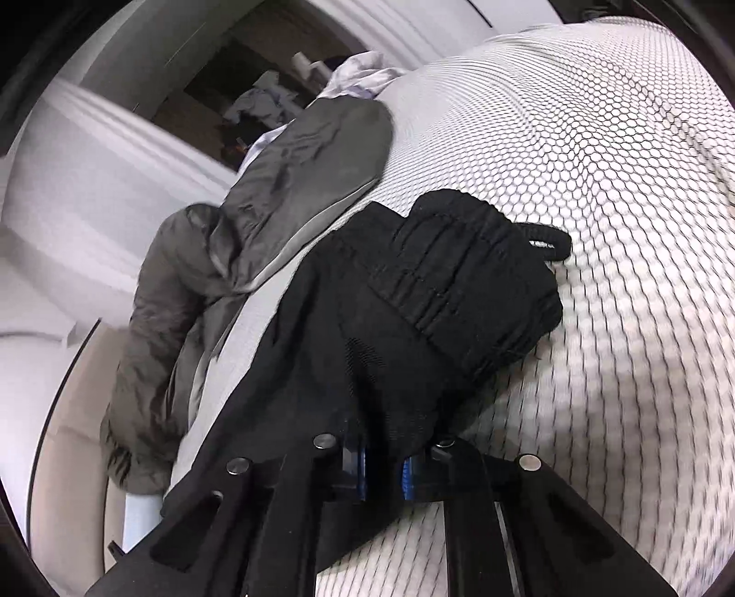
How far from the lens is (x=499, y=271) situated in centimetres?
9.5

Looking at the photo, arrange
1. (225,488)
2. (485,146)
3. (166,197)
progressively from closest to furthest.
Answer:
1. (225,488)
2. (485,146)
3. (166,197)

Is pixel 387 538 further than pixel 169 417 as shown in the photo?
No

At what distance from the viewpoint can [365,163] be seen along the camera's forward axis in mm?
353

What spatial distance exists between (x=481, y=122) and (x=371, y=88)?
0.781 metres

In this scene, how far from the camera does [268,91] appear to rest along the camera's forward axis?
2.150m

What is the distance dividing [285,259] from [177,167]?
1.276 metres

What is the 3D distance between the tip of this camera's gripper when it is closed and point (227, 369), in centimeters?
47.3

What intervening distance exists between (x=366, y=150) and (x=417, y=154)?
0.121m

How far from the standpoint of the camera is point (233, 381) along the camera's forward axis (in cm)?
43.2

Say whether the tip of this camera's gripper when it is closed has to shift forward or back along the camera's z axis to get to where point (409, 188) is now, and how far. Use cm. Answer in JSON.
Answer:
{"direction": "forward", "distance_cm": 13.9}

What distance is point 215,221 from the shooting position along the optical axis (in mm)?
595

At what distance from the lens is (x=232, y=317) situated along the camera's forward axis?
1.980 ft

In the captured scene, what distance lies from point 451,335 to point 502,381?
1.79 inches

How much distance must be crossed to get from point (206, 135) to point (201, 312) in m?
2.585

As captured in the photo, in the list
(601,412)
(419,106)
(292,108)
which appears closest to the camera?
(601,412)

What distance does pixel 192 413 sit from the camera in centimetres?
58.6

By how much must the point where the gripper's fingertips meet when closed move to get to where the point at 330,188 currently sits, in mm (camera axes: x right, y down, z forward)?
(-67, -219, 251)

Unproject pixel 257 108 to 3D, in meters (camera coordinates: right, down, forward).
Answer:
(-1.241, -2.162, 2.182)

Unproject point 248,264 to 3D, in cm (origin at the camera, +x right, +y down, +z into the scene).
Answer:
(-27.4, -10.3, 55.4)

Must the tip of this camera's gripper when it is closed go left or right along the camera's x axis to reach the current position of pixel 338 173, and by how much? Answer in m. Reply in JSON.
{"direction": "left", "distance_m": 0.056}

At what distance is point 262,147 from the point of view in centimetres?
84.4

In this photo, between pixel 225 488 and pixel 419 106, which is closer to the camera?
pixel 225 488

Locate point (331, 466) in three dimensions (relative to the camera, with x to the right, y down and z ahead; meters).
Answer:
(-0.012, 0.044, 0.070)

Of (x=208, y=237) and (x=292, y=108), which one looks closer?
(x=208, y=237)

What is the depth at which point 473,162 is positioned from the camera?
0.205 m

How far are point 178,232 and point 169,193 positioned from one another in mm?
984
